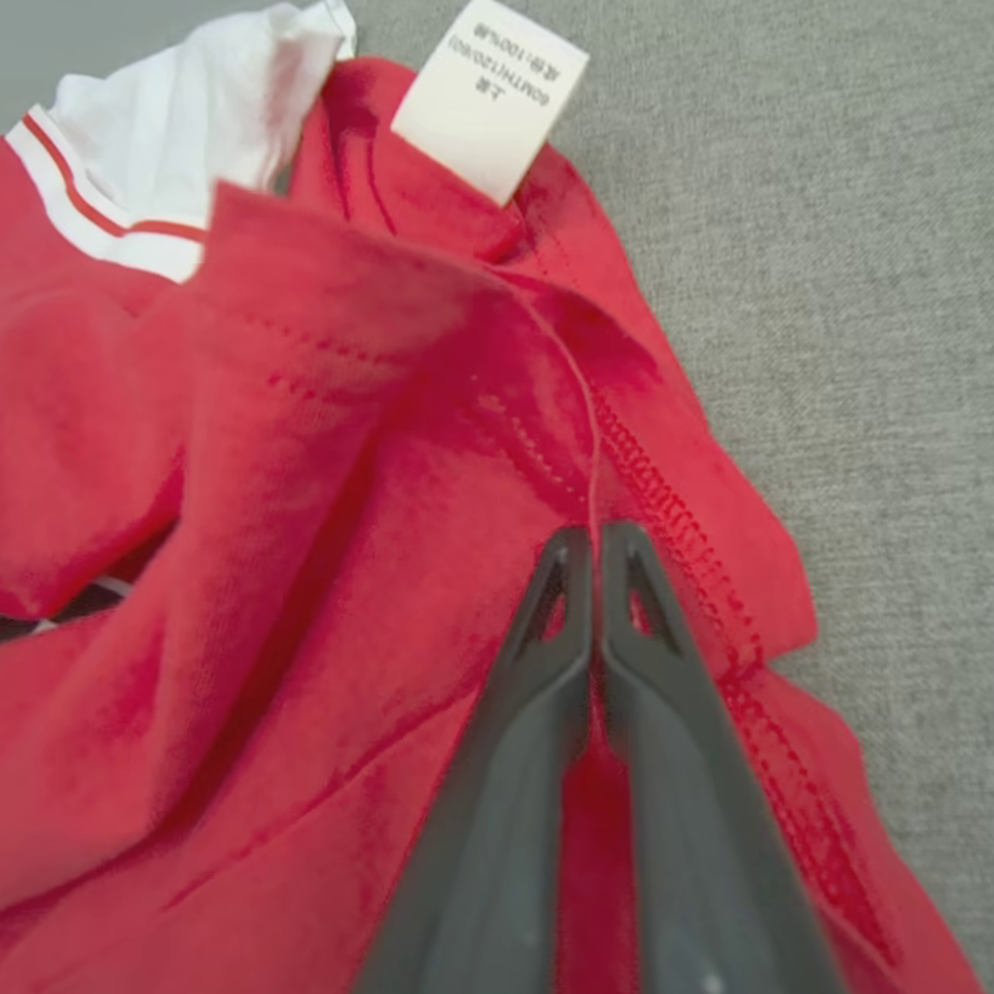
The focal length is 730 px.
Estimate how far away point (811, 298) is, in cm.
13.9
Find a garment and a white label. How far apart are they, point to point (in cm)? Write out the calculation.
Garment: at (137, 476), depth ~ 12.6 cm
White label: at (493, 95), depth ~ 13.9 cm
Offset across the image ~ 9.5 cm
Depth offset = 13.9 - 12.6 = 1.3 cm
Total distance = sqrt(offset across the image**2 + depth offset**2) = sqrt(9.5**2 + 1.3**2) = 9.6 cm
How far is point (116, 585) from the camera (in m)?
0.135
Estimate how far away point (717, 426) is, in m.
0.134
